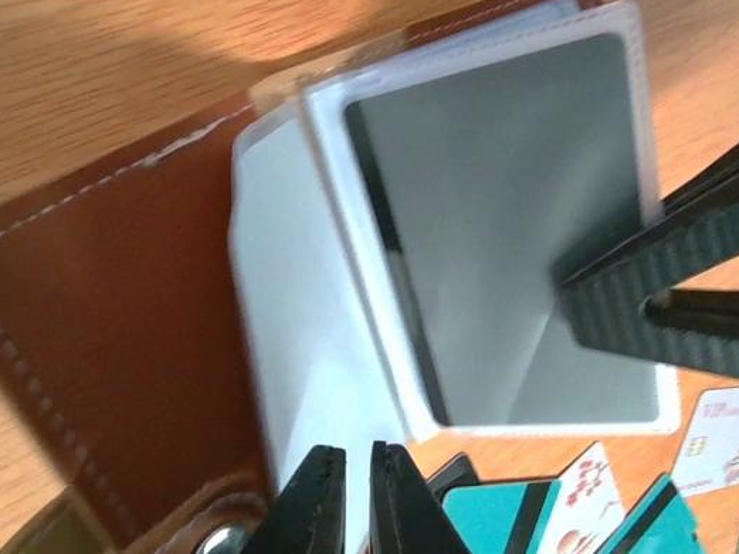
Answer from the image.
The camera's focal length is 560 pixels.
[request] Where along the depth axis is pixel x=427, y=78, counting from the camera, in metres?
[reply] 0.110 meters.
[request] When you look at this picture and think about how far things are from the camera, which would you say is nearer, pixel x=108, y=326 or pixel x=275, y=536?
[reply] Pixel x=275, y=536.
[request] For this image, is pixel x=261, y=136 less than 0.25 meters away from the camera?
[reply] Yes.
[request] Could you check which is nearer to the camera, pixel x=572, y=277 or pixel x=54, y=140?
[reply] Pixel x=54, y=140.
